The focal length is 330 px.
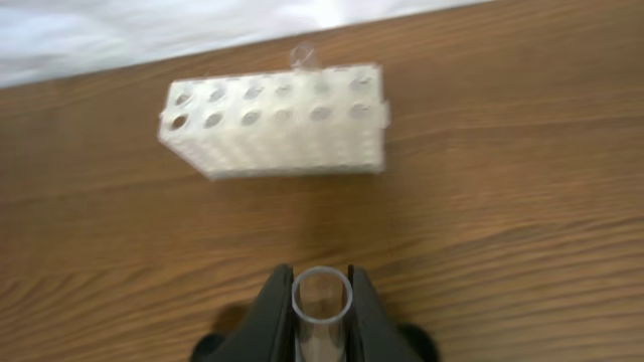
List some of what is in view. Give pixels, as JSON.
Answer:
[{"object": "rack tube", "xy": [301, 55]}]

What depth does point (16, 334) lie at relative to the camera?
32.2cm

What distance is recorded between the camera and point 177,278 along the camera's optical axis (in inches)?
12.46

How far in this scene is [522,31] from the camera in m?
0.353

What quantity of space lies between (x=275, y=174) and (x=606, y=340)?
30.5 centimetres

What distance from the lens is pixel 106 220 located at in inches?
13.83

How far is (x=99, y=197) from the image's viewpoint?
36.3 centimetres

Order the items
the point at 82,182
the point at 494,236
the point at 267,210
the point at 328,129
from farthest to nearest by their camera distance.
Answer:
the point at 82,182
the point at 267,210
the point at 494,236
the point at 328,129

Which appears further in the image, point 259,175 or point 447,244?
point 259,175

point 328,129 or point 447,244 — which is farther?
point 447,244

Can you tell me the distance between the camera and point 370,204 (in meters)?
0.312

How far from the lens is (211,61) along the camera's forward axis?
0.406 m

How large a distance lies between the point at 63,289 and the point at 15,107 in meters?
0.273

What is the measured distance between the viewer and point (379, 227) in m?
0.303

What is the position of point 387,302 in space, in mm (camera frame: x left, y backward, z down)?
(-57, -279, 100)

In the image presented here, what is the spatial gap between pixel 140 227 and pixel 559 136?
42.4 cm

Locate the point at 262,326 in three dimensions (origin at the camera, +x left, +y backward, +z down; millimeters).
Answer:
(11, -61, 26)

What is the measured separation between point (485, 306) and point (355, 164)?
0.532 ft
